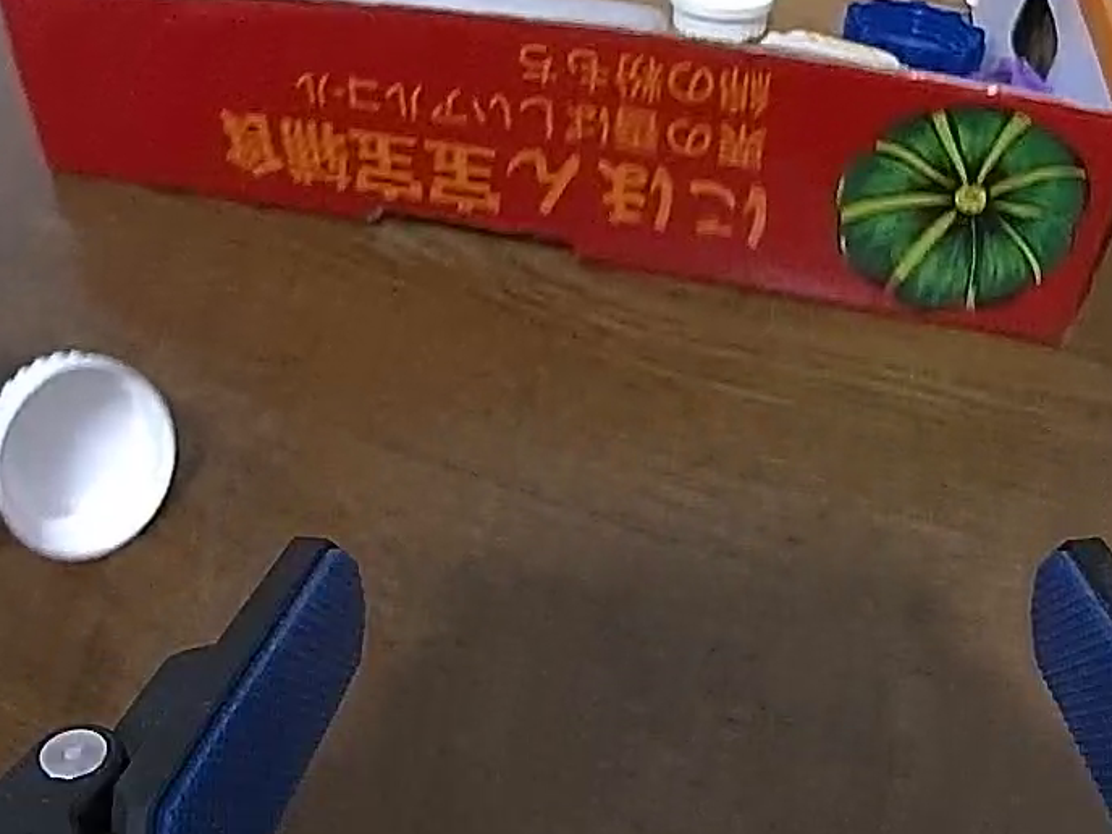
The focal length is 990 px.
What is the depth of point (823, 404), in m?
0.223
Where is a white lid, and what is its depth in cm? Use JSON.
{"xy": [81, 435], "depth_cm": 16.7}
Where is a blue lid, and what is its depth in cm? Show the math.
Pixel: (943, 41)
Edge pixels: (846, 20), (985, 48)
Size in pixels = sqrt((985 - 846)**2 + (48 - 20)**2) = 142 px
Physical size ~ 5.2 cm
Depth = focal length * physical size / size in pixels = 990 * 5.2 / 142 = 36.3 cm
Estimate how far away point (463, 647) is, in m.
0.167
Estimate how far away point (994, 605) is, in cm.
18.2
